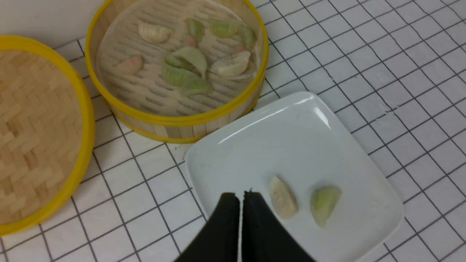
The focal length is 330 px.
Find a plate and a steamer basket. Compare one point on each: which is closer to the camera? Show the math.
Plate: at (290, 142), depth ≈ 48.1 cm
Steamer basket: at (172, 118), depth ≈ 41.6 cm
Comparison: 41.6 < 48.1
Closer: steamer basket
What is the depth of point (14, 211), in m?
0.418
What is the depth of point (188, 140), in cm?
46.8
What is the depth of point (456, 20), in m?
0.611
